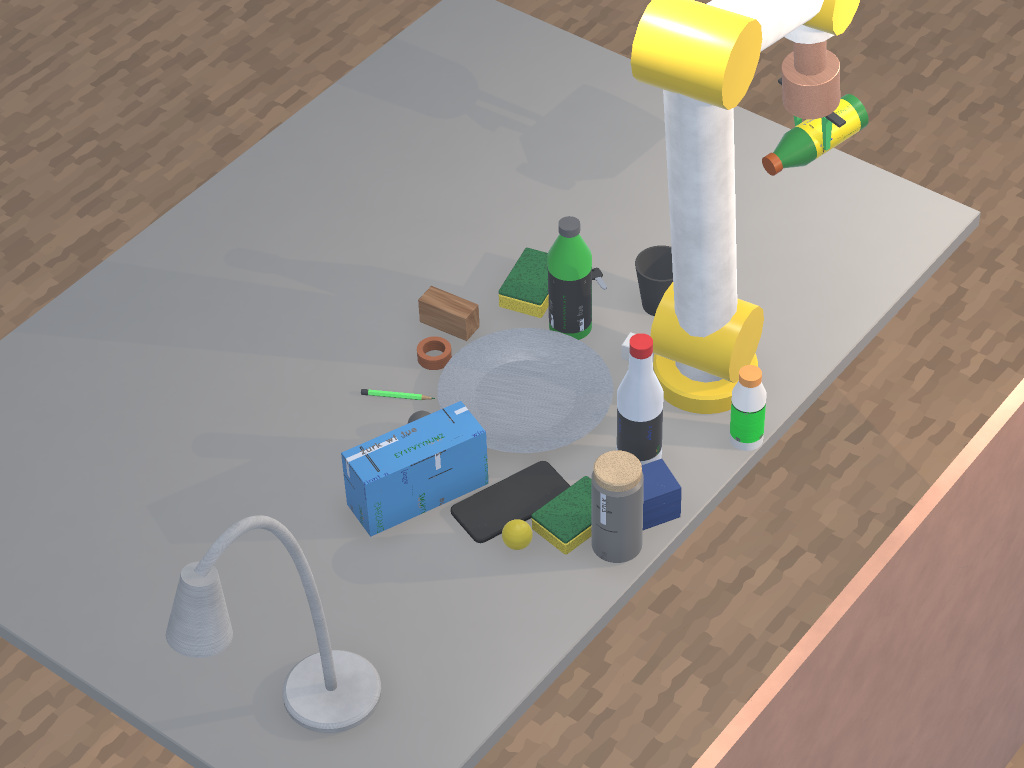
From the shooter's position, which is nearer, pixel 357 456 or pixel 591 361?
pixel 357 456

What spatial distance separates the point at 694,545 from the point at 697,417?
3.165 feet

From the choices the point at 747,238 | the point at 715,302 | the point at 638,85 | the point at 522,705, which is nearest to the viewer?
the point at 522,705

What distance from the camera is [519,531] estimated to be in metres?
2.95

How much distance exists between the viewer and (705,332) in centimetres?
305.6

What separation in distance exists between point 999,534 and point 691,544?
1070mm

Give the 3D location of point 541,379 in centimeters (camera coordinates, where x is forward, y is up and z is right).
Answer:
(318.6, 0.6, 4.1)

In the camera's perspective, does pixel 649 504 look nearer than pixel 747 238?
Yes

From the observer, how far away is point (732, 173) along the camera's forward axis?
2.85 meters

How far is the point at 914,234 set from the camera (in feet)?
11.10

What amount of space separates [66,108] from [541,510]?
2.37 metres

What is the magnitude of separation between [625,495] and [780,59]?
7.845ft

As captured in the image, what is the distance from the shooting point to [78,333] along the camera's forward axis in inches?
129.23

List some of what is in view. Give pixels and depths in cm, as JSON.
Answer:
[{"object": "sponge", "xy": [566, 517], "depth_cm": 297.3}]

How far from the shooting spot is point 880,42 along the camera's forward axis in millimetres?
5079

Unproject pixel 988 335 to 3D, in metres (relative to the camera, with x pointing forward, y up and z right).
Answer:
(4.418, 0.093, 0.918)

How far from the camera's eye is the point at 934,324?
4443 millimetres

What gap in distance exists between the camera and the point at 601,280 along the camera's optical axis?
3327 millimetres
